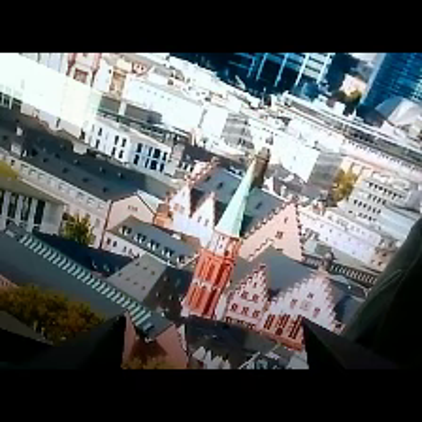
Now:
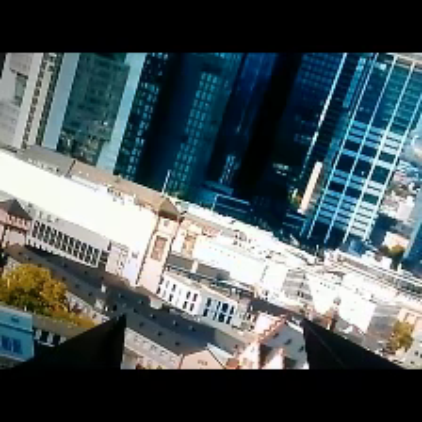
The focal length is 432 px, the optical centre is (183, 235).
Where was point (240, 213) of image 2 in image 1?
[175, 44]
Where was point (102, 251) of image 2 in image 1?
[14, 90]
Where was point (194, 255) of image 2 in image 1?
[124, 96]
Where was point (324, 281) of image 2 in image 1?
[268, 127]
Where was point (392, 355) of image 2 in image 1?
[333, 206]
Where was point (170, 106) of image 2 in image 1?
out of view
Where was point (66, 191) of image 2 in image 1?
out of view
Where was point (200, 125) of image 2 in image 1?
out of view
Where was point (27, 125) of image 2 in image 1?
out of view
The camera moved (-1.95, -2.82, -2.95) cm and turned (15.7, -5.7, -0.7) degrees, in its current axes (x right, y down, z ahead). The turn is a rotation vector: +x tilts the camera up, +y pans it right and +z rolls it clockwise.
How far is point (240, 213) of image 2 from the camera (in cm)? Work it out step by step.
In image 1: (175, 44)
Lens distortion: small
With the camera's turn undone = (175, 44) rotated by (-15.7, 5.7, 0.7) degrees = (219, 173)
Parallax in y = 173 - 213 = -40 px
Pixels from centre = 173 - 235 = -62 px
Depth = (focal length × move down - pixels from centre × move ahead) / parallax = (432 × (-2.82) - (-62) × (-2.95)) / (-40) = (-1218.24 - 182.9) / (-40) = -1401.14 / (-40) = 35.0 cm
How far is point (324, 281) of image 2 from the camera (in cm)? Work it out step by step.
In image 1: (268, 127)
Lens distortion: small
With the camera's turn undone = (268, 127) rotated by (-15.7, 5.7, 0.7) degrees = (311, 248)
Parallax in y = 248 - 281 = -33 px
Pixels from centre = 248 - 235 = 13 px
Depth = (focal length × move down - pixels from centre × move ahead) / parallax = (432 × (-2.82) - 13 × (-2.95)) / (-33) = (-1218.24 - (-38.35)) / (-33) = -1179.89 / (-33) = 35.8 cm
